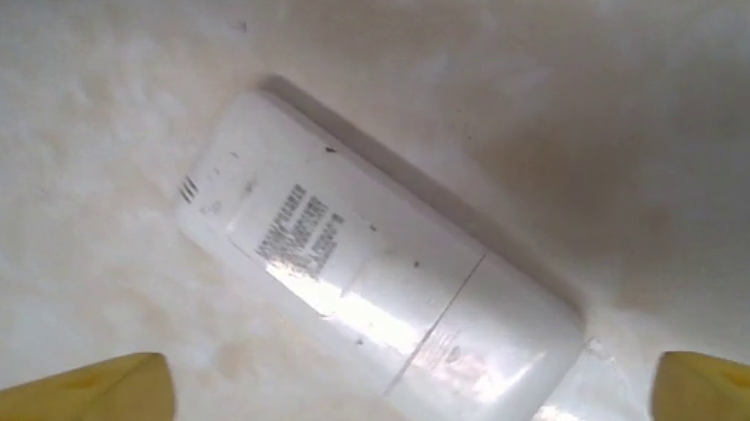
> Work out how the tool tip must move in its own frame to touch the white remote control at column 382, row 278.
left by 8mm / down by 24mm / forward by 61mm
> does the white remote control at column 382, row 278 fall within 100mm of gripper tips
yes
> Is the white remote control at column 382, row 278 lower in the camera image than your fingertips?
no
